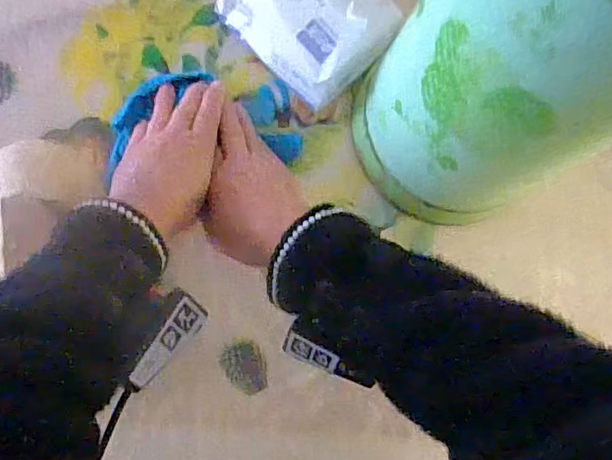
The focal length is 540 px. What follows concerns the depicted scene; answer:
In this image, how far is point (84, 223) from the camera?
305 mm

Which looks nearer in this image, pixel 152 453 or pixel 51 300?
pixel 51 300

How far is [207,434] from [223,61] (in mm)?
323

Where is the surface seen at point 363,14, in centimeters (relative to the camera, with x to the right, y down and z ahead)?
(4.3, -16.7, 45.0)

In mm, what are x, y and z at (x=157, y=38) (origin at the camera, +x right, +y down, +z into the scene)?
(-132, -167, 488)

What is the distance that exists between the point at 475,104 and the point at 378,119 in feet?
0.39

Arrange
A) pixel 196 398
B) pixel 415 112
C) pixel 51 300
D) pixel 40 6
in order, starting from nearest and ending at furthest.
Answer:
pixel 51 300
pixel 415 112
pixel 196 398
pixel 40 6

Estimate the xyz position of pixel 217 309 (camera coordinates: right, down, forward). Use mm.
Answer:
(-74, 67, 441)

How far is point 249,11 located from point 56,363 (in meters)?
0.34

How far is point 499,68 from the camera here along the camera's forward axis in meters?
0.30

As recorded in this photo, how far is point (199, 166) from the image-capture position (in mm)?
401

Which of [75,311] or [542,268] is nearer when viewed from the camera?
[75,311]

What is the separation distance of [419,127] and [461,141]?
0.118ft

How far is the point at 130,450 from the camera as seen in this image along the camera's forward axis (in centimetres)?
40.1

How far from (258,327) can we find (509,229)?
0.25 meters

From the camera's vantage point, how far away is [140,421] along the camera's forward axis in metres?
0.41

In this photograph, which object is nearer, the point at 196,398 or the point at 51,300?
the point at 51,300

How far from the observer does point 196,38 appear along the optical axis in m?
0.49

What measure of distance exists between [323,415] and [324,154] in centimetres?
22.8

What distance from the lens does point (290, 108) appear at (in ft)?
1.63

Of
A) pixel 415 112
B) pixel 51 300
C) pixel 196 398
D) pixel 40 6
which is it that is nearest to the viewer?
pixel 51 300

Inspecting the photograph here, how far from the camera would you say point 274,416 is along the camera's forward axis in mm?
439

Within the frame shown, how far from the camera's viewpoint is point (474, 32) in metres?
0.31
